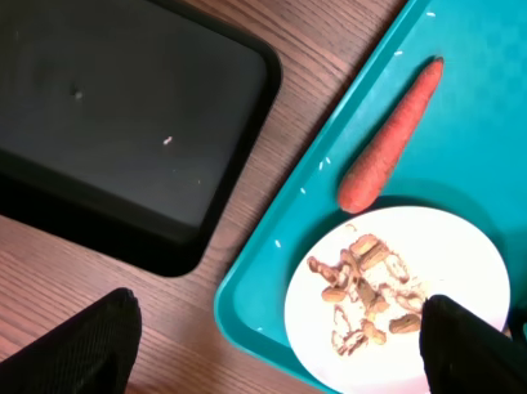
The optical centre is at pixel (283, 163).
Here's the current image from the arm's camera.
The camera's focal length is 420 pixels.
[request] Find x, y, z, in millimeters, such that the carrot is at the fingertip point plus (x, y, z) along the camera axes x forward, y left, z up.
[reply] (214, -62, 22)
